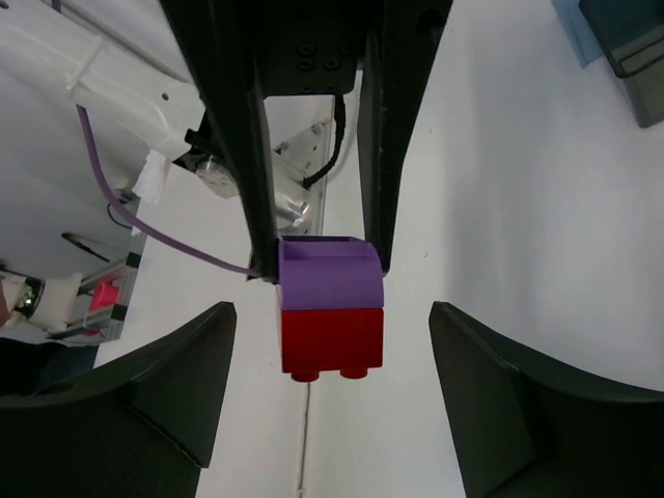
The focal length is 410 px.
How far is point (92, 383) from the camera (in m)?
0.08
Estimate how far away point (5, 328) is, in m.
0.98
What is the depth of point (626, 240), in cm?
26.5
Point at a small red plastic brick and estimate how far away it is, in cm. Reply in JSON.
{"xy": [322, 339], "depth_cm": 12.4}
